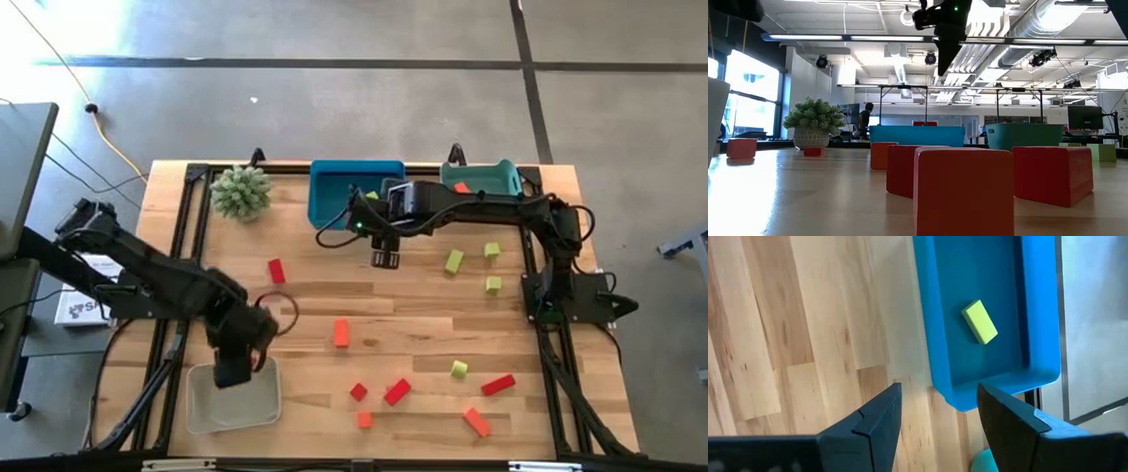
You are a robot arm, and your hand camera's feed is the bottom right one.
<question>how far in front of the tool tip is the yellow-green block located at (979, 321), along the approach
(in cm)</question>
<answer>21.2 centimeters from the fingertips.</answer>
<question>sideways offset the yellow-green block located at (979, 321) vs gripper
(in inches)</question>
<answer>My estimate is 2.9 inches right.</answer>
